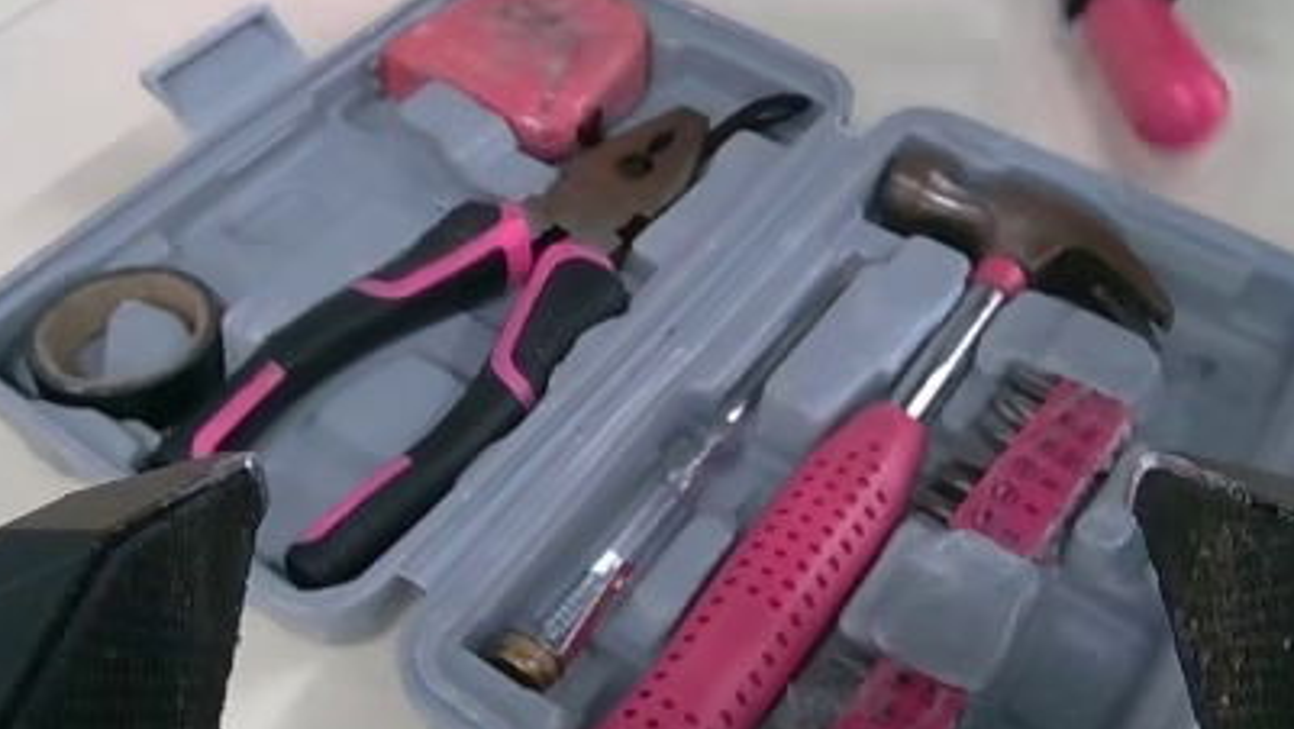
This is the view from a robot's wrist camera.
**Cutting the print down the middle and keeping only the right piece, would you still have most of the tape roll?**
no

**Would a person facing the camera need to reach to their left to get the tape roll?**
no

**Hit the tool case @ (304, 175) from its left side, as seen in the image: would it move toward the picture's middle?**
yes

